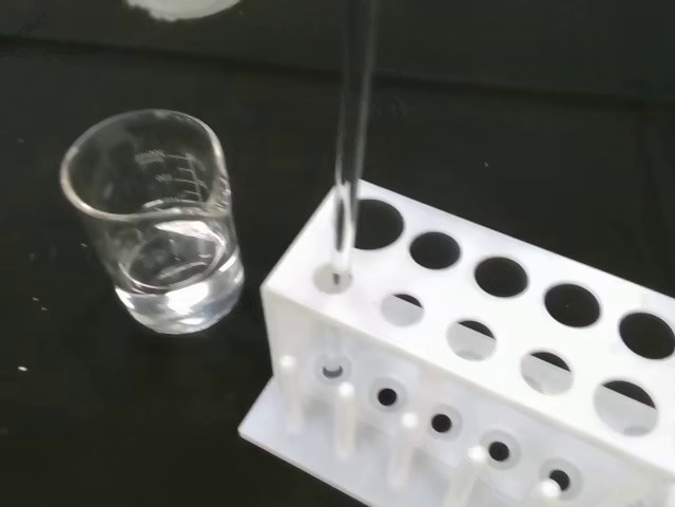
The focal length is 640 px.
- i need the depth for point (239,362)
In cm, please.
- 33.0 cm, roughly.
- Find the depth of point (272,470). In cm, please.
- Its depth is about 29.8 cm.
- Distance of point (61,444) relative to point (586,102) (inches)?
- Estimated: 15.2 in.
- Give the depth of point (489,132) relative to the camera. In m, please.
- Roughly 0.432 m.
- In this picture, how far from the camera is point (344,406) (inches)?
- The camera is 10.0 in from point (344,406).
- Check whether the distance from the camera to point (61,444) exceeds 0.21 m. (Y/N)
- Y.
